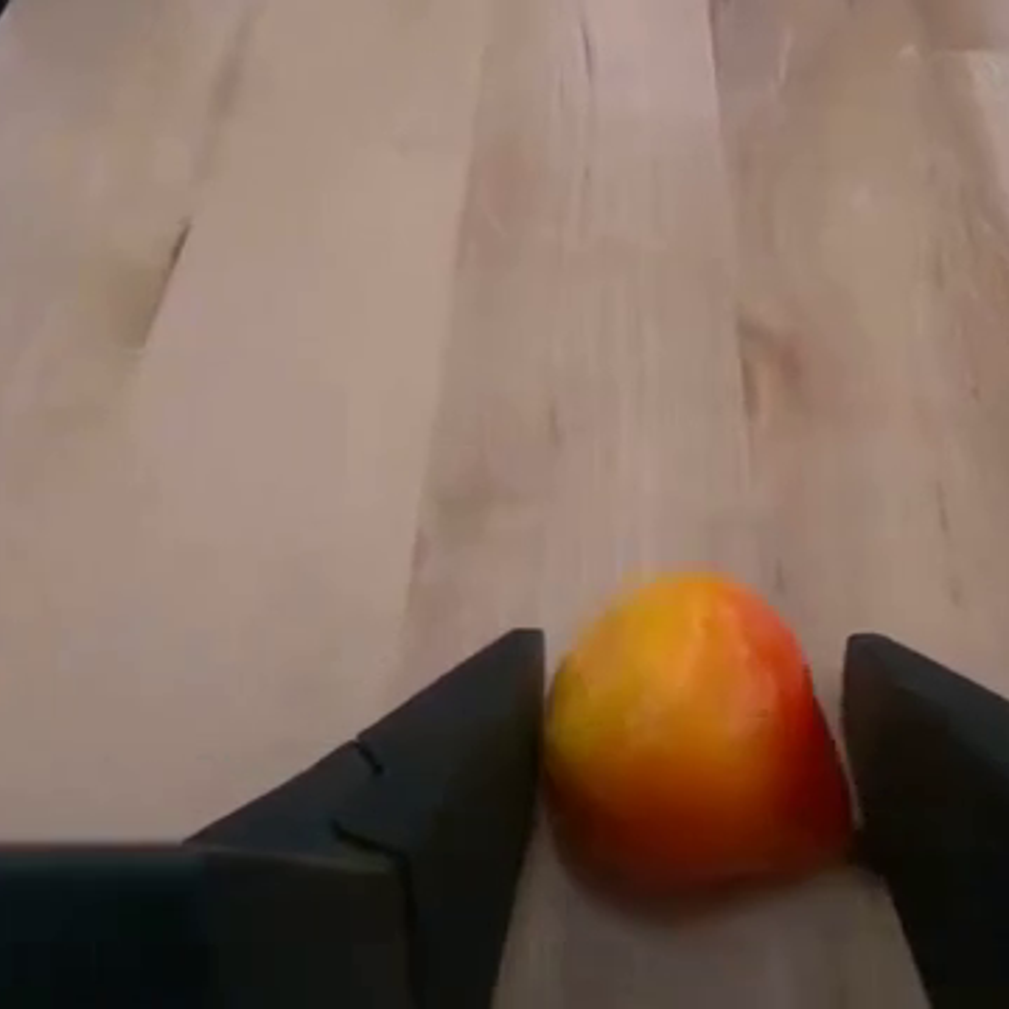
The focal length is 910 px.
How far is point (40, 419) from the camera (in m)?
0.13
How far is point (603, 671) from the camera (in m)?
0.09
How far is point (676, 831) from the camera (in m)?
0.08
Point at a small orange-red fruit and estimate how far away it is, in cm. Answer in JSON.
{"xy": [688, 735], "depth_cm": 8.1}
